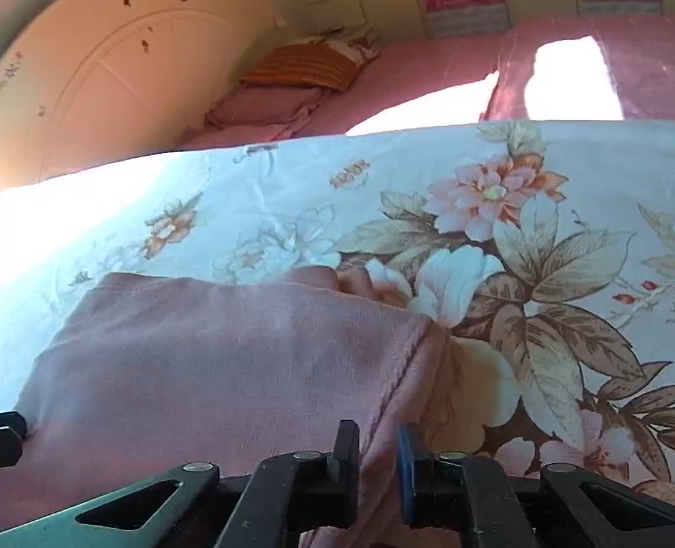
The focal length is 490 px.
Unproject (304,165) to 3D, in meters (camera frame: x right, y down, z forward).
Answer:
(-0.030, -0.095, 0.431)

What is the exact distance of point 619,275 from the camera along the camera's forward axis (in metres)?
0.23

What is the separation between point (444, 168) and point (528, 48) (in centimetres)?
124.4

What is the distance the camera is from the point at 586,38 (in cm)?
126.4

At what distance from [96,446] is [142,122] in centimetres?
136.4

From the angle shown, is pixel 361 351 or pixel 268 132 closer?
pixel 361 351

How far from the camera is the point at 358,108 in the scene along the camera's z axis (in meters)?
1.41

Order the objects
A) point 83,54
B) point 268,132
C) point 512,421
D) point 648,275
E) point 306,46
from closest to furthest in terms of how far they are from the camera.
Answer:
1. point 512,421
2. point 648,275
3. point 83,54
4. point 268,132
5. point 306,46

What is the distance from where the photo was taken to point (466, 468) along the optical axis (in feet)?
0.29

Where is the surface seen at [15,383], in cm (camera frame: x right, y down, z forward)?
(-26.6, 8.2, 33.8)

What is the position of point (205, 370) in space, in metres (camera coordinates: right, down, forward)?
(-0.064, 0.046, 0.230)

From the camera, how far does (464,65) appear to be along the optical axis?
1446 millimetres

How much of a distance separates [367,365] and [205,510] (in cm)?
12.7

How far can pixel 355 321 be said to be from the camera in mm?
221

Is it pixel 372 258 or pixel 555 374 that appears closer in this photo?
pixel 555 374

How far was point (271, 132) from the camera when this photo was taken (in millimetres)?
1404

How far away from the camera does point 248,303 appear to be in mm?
262

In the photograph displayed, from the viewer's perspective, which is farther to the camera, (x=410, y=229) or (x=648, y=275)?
(x=410, y=229)

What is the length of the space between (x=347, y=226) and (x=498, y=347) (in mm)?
150

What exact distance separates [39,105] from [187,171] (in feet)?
2.82

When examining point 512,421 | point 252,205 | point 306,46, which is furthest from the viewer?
point 306,46

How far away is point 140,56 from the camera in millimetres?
1337

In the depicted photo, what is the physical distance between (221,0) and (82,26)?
2.252 feet
